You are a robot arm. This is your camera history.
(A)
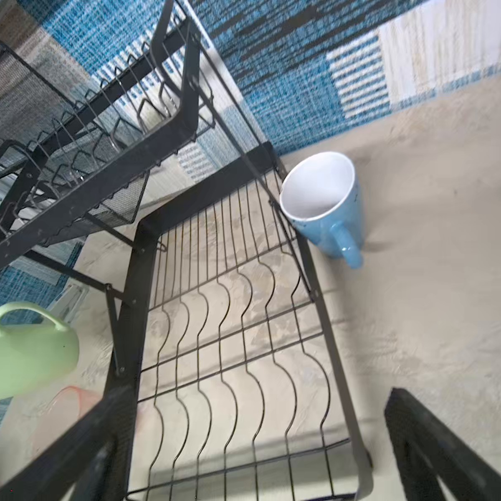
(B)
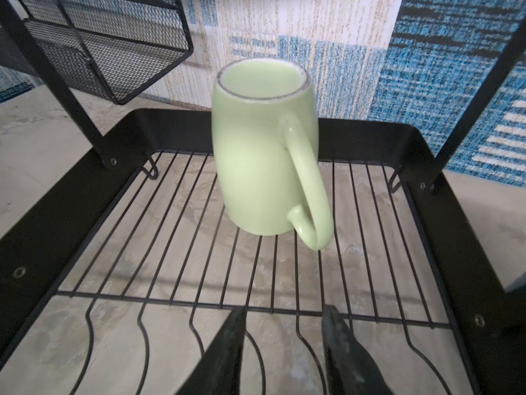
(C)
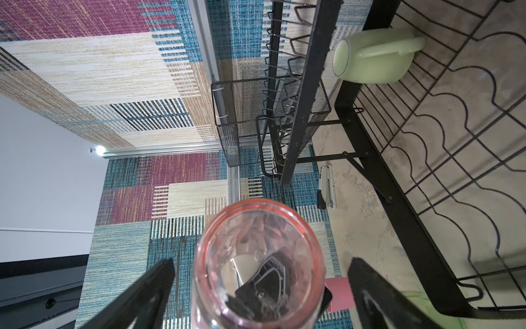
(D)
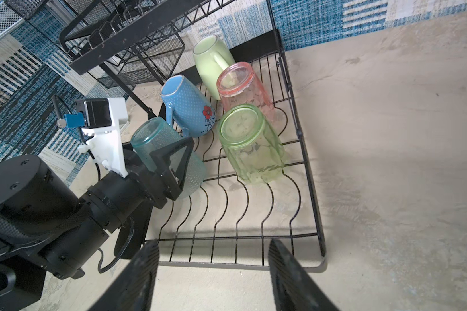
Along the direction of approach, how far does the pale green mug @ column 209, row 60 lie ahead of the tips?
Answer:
34.0 centimetres
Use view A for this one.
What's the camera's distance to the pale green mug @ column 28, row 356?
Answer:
34.4 centimetres
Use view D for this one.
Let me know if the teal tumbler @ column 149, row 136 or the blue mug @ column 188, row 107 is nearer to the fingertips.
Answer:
the teal tumbler
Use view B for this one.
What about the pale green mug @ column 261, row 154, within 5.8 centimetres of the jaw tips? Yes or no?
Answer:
no
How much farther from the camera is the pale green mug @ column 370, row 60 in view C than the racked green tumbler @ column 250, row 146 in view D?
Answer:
6.8 centimetres
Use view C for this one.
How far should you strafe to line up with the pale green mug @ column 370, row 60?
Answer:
18.0 centimetres right
